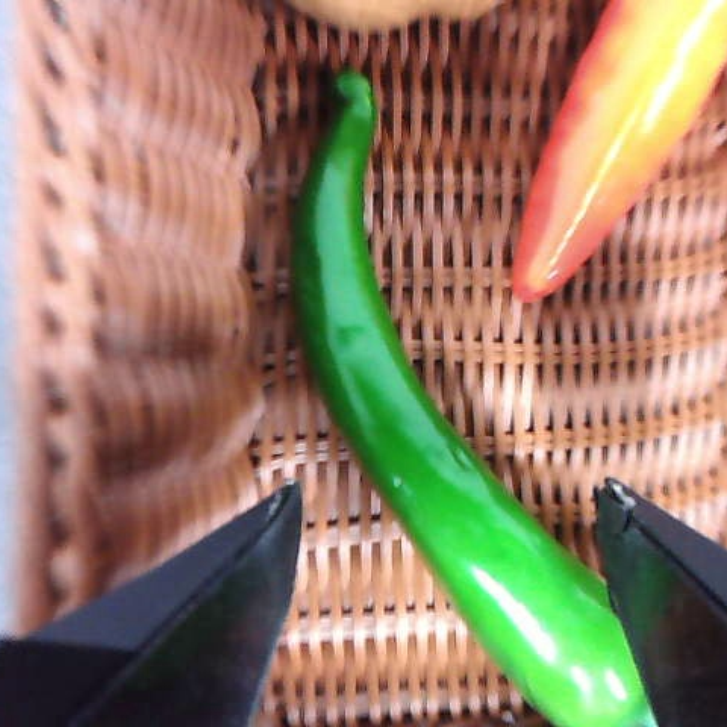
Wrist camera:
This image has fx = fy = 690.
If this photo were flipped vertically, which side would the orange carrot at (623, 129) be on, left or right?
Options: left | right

right

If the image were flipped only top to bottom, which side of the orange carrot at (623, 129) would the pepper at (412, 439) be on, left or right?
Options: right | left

left

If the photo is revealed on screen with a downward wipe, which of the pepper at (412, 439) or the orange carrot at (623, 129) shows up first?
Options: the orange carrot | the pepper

the orange carrot

